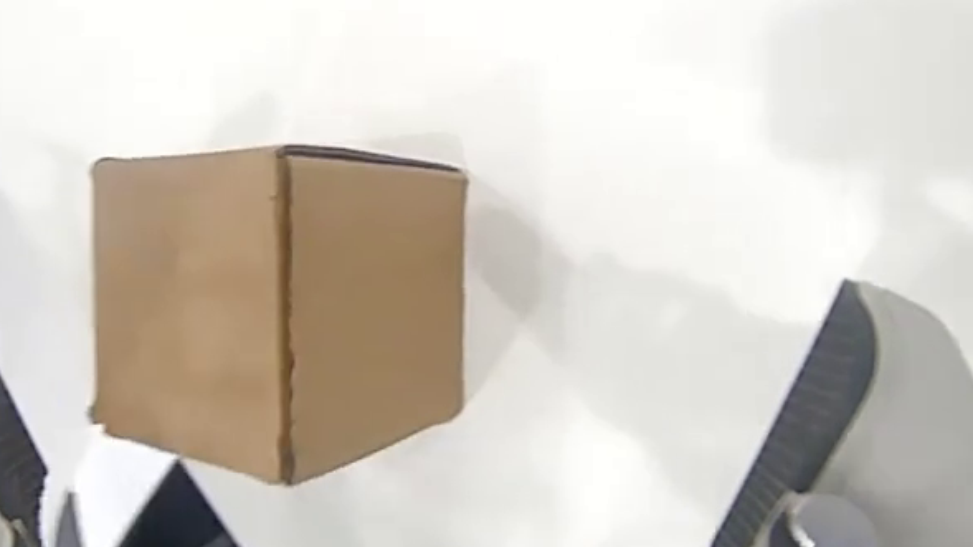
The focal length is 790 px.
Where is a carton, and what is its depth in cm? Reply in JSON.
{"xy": [280, 313], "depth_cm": 18.6}
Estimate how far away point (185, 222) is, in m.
0.202
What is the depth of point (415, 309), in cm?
22.8
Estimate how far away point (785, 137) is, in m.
0.195
